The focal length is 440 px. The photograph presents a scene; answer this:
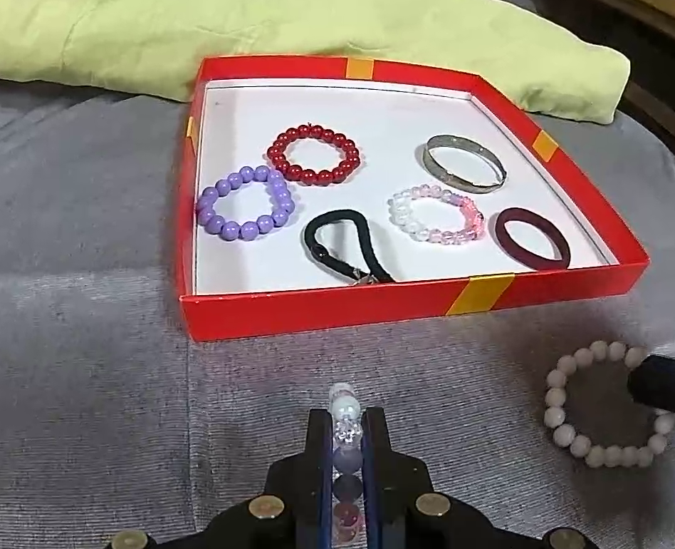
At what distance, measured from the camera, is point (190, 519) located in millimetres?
127

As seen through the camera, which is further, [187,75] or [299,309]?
[187,75]

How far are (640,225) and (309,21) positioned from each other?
1.127 feet

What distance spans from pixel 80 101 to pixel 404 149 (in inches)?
11.17

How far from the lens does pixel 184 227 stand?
19.6 cm

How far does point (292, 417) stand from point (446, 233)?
0.136 meters

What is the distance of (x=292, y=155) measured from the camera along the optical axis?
0.922 ft

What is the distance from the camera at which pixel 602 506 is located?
0.142 meters

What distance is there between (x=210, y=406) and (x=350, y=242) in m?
0.113

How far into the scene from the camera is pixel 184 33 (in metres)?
0.304

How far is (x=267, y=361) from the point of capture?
0.178 m

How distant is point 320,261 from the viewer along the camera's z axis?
21.3 cm

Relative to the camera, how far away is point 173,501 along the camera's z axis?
0.427ft

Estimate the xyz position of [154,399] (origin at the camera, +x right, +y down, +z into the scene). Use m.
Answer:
(-0.073, 0.049, 0.158)

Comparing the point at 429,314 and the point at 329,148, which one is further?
the point at 329,148

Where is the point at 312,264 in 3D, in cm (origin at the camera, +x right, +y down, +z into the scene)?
(-1.3, -0.5, 21.8)

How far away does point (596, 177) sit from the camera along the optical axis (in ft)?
1.182

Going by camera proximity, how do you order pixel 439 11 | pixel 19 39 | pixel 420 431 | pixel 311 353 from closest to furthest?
pixel 420 431 → pixel 311 353 → pixel 19 39 → pixel 439 11

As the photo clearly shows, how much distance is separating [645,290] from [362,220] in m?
0.205

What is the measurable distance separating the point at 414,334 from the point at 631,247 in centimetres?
16.5

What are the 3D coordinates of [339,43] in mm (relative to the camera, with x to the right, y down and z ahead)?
(2, -212, 361)

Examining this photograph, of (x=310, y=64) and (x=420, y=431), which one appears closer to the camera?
(x=420, y=431)

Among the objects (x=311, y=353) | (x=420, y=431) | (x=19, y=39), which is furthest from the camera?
(x=19, y=39)
